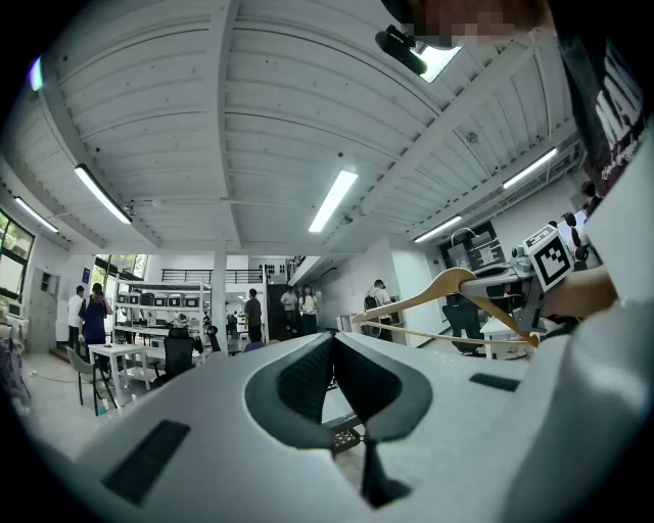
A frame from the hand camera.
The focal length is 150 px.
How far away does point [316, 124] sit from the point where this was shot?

about 1.14 metres

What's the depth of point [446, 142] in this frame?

about 1.31 metres

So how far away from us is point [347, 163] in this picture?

about 1.64 metres

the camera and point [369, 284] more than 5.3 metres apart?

no

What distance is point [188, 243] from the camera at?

about 2.56 metres

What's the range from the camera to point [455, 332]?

about 1.69 metres

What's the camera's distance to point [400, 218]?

about 2.97 metres

